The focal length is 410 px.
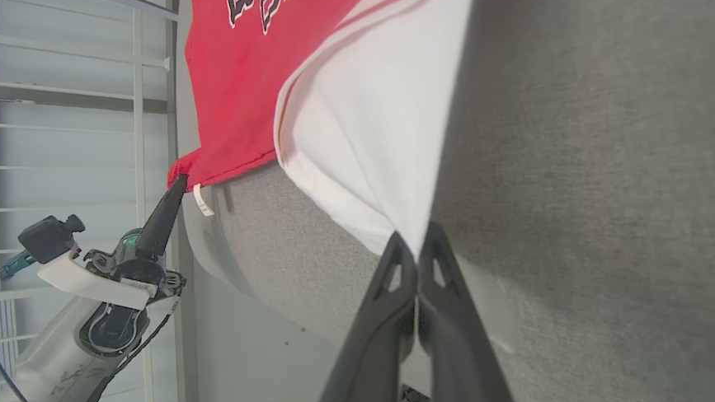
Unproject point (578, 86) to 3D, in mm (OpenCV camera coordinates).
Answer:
(55, -28, 94)

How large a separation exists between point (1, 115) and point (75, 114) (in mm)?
248

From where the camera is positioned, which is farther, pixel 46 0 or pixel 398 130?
pixel 46 0

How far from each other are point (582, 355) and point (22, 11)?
2240mm

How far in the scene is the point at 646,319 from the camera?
0.09m

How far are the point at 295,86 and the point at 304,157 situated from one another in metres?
0.03

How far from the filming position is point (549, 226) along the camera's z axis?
0.11 meters

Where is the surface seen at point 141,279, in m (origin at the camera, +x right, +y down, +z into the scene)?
(-0.200, 0.073, 0.418)

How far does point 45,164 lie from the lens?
1.82 m

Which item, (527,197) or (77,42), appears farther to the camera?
(77,42)

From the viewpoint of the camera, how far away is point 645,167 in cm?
8.4

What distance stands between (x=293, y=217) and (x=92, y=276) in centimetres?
23.7

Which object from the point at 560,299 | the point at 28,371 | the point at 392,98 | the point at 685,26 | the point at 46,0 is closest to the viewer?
the point at 685,26

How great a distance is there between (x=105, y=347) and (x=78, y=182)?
1756 millimetres

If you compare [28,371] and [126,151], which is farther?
[126,151]

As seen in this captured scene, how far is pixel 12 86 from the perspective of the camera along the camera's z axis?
67.92 inches

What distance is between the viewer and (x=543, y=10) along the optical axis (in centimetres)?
9.8

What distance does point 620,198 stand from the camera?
0.09m

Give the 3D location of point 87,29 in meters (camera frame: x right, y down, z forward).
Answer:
(-1.118, -0.718, 1.776)

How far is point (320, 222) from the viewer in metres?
0.23

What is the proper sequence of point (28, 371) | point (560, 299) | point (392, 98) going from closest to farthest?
1. point (560, 299)
2. point (392, 98)
3. point (28, 371)

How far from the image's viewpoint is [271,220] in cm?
29.3

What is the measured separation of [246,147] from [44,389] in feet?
1.00
